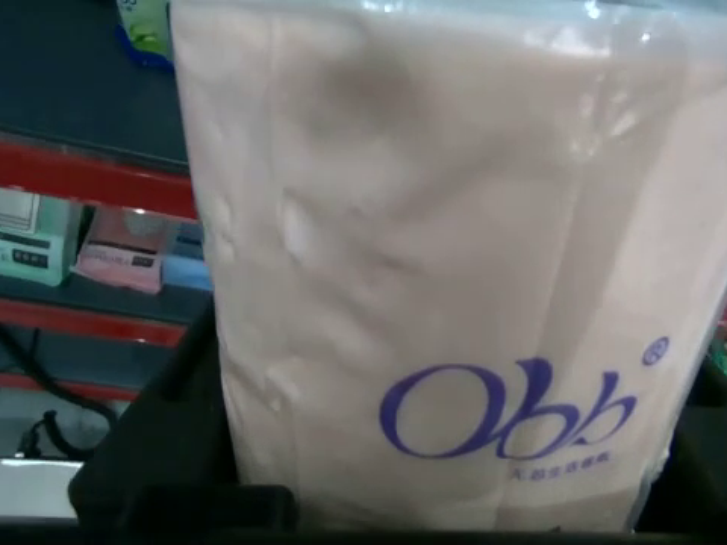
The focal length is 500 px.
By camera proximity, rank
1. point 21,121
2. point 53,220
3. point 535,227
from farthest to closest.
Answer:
point 53,220
point 21,121
point 535,227

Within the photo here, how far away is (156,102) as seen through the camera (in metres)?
0.383

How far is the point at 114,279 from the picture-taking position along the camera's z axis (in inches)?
28.38

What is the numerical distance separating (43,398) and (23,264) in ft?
1.563

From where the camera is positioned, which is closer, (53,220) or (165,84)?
(165,84)

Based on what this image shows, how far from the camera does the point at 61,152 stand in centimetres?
35.4

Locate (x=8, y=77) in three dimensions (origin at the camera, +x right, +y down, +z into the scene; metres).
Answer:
(-0.256, -0.141, 0.370)

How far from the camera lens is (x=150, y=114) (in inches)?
14.89

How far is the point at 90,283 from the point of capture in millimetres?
726

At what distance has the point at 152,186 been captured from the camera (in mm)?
367

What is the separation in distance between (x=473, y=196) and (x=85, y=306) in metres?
0.778

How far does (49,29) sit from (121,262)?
38.8 cm

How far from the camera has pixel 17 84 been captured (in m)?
0.369

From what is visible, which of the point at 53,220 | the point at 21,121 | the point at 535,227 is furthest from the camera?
the point at 53,220

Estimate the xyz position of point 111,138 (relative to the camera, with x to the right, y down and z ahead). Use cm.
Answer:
(-18.1, -9.6, 36.6)

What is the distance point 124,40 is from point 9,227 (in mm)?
446

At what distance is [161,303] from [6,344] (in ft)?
1.562

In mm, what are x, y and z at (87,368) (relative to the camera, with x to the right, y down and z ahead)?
(-562, 196, 1038)

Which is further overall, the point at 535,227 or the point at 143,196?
the point at 143,196

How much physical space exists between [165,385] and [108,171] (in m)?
0.324

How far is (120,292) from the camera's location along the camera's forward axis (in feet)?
2.396

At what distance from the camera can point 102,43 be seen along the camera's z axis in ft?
1.294

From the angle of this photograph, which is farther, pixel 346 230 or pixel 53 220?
pixel 53 220
